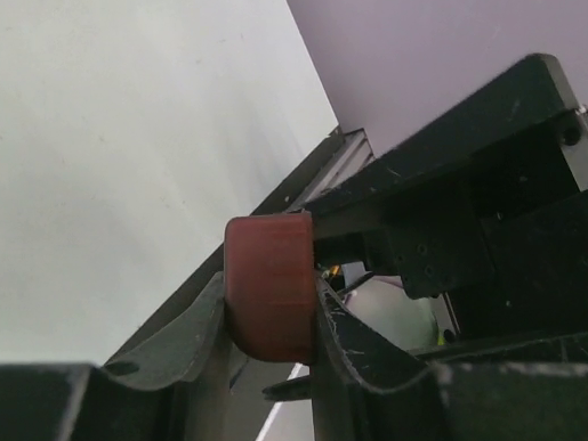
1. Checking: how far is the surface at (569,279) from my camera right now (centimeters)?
It's roughly 14.7 cm from the lens.
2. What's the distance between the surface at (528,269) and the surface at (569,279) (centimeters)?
Roughly 1.3 cm.
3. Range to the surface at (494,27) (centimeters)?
It's roughly 65.0 cm from the lens.
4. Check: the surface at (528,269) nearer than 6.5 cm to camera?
Nope
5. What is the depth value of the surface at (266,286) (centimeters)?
Roughly 11.3 cm from the viewpoint.
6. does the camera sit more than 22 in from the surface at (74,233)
Nope
